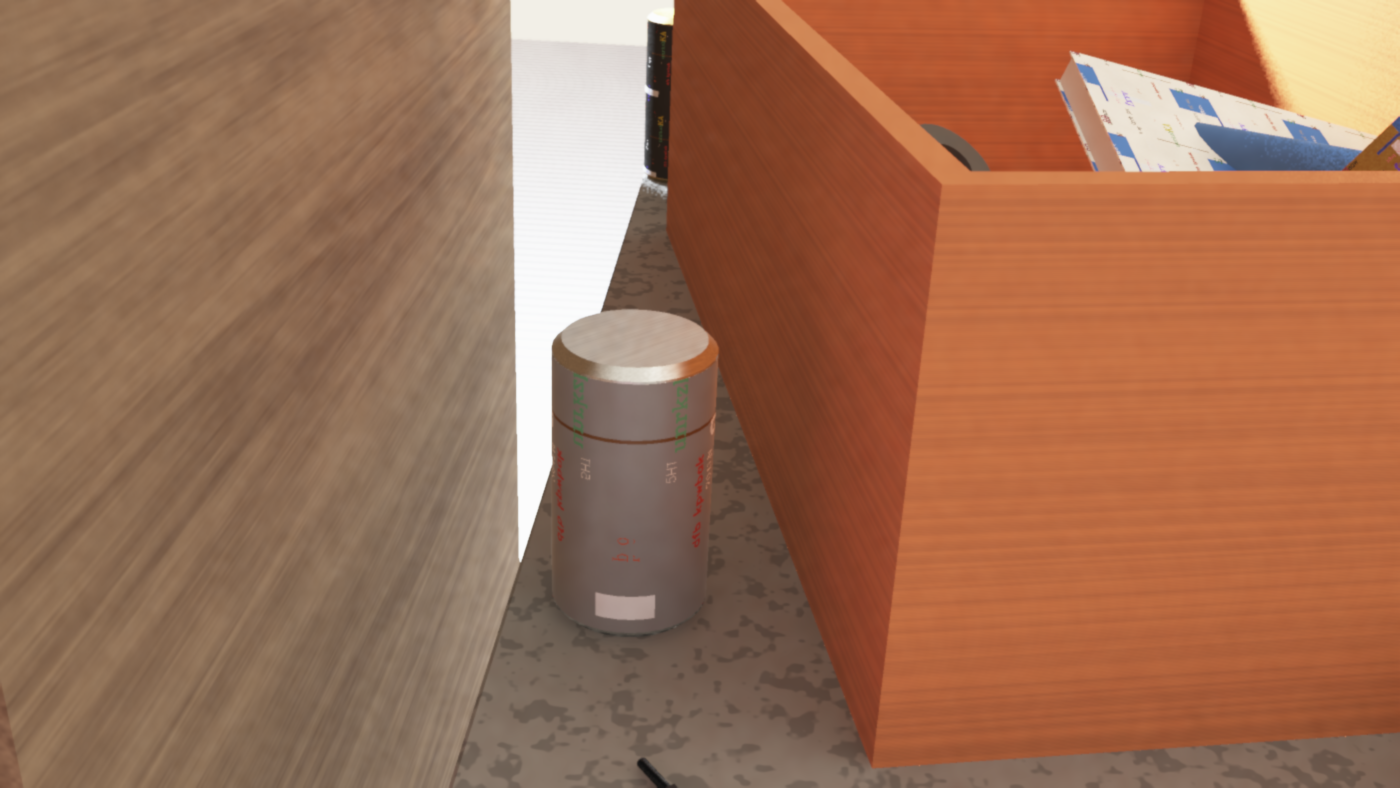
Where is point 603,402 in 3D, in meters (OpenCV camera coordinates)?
(-0.036, 0.003, 0.526)

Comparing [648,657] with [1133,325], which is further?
[648,657]

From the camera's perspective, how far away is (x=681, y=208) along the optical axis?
3.145 ft

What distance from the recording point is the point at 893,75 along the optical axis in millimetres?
1003

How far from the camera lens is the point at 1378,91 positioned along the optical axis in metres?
0.819

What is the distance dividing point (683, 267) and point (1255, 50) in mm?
416

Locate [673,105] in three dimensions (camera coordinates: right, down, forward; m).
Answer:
(-0.019, -0.204, 0.985)

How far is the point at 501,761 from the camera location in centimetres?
50.3

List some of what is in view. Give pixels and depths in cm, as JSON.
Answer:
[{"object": "bolt", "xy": [653, 774], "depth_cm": 49.3}]

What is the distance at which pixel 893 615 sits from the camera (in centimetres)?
47.9

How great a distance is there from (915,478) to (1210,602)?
128mm

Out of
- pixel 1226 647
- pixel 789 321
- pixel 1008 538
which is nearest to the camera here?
pixel 1008 538

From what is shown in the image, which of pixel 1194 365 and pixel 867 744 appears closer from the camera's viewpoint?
pixel 1194 365

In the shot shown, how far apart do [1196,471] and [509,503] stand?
3.213 ft

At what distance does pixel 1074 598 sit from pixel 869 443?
0.293ft

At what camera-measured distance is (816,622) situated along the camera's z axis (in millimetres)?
589

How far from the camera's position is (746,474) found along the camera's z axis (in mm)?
705

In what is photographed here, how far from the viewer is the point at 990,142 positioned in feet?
3.398
